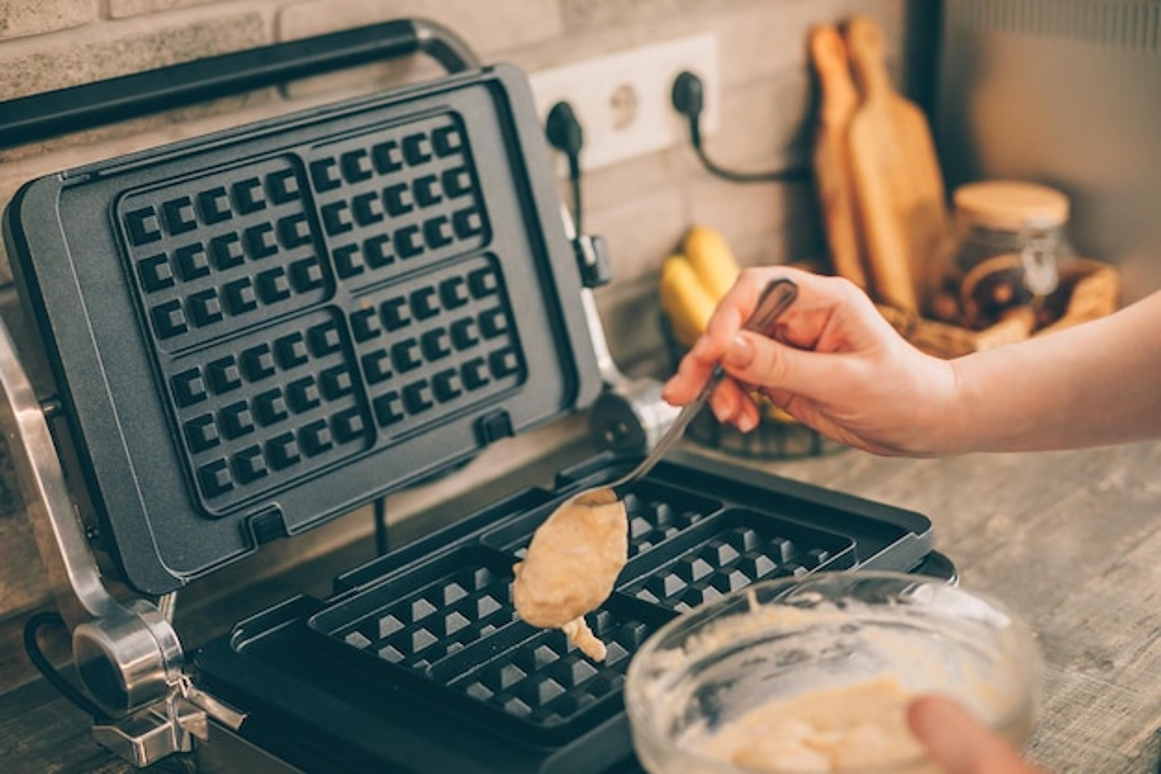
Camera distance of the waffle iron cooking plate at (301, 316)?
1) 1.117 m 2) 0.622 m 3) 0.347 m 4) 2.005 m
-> 1) 1.117 m
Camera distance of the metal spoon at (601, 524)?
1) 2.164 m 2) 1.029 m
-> 2) 1.029 m
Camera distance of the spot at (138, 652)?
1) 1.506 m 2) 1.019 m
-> 2) 1.019 m
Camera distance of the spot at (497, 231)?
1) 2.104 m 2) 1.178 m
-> 2) 1.178 m
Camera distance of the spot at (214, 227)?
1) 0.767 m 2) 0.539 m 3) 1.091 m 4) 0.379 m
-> 3) 1.091 m
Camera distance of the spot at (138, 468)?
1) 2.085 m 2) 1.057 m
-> 2) 1.057 m
